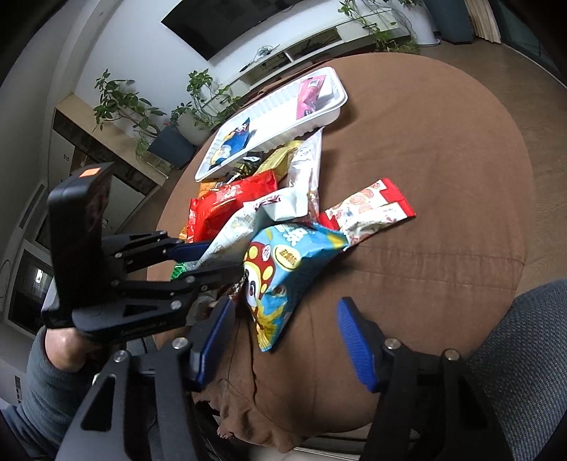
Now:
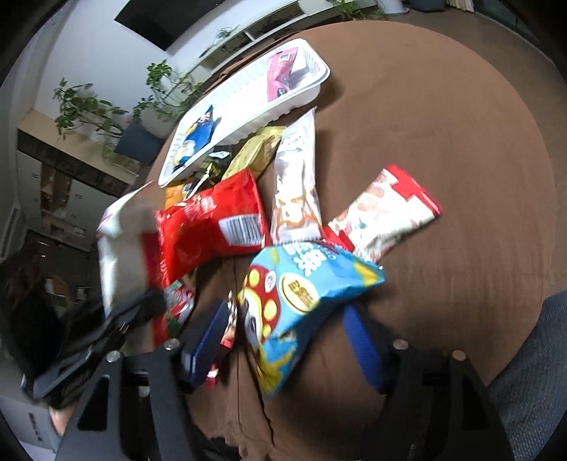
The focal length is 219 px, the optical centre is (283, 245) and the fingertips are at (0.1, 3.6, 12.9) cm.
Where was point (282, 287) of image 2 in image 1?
[275, 255]
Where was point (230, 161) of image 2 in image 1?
[260, 165]
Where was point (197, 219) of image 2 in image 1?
[227, 200]
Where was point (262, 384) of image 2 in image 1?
[257, 338]
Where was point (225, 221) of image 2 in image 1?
[248, 205]
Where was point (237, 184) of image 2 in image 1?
[262, 180]
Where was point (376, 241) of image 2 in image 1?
[357, 226]
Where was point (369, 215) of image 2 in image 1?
[356, 207]
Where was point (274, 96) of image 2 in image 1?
[301, 116]
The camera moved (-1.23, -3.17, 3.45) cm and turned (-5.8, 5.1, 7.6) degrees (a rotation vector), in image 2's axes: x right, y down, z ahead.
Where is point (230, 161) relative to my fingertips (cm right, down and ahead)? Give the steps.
Match in image 1: (260, 165)
Lens distortion: too large to triangulate
Depth ≈ 21.0 cm
Right of the camera ≈ -5.4 cm
Down from the camera ≈ -8.7 cm
Offset = (right, down, depth) - fingertips = (-5.4, -8.7, 21.0) - (0.1, 3.6, 12.9) = (-5.5, -12.3, 8.1) cm
Between the fingers? no
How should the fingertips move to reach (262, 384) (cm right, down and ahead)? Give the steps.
Match in image 1: (257, 338)
Lens distortion: too large to triangulate
Depth ≈ 11.8 cm
Right of the camera ≈ -1.3 cm
Down from the camera ≈ 8.8 cm
Offset = (right, down, depth) - fingertips = (-1.3, 8.8, 11.8) - (0.1, 3.6, 12.9) = (-1.4, 5.2, -1.1) cm
Between the fingers? no
